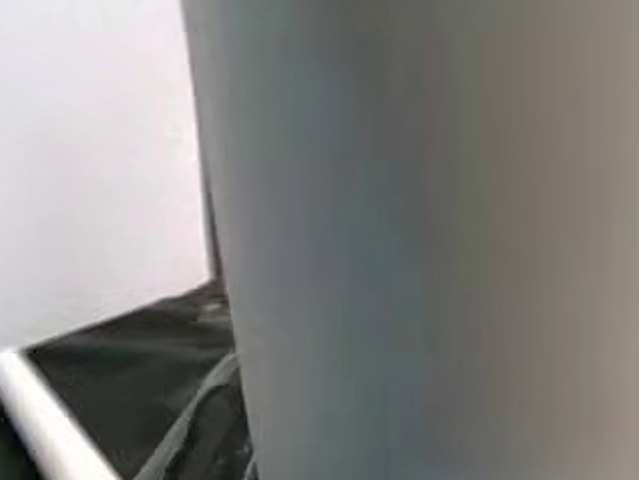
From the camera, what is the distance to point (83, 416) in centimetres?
53.2

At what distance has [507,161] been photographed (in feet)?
0.16

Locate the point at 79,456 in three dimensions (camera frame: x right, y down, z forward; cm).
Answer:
(-13.6, 12.4, 47.4)

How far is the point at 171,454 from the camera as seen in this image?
0.07 meters

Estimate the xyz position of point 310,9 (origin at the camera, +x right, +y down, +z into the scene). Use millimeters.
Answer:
(0, -14, 50)

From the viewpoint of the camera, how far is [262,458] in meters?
0.06

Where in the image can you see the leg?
(481, 278)

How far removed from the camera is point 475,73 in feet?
0.15

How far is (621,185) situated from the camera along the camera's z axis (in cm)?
4.9

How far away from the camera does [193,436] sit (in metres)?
0.07

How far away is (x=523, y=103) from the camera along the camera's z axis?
4.7cm
